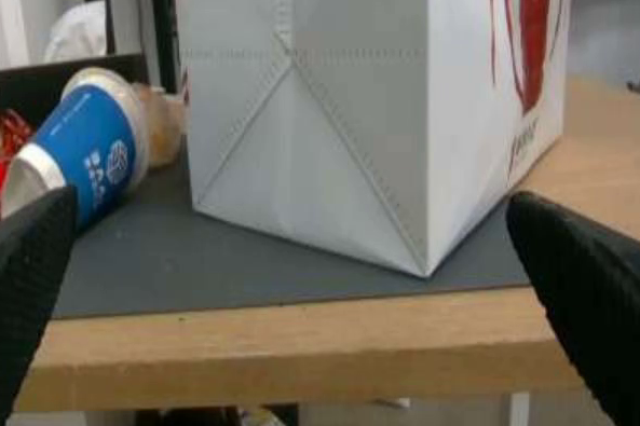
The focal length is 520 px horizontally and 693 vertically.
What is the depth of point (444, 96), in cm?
25.8
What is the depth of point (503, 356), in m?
0.208
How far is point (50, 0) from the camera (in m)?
0.953
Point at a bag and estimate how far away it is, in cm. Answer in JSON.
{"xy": [375, 27], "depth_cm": 26.5}
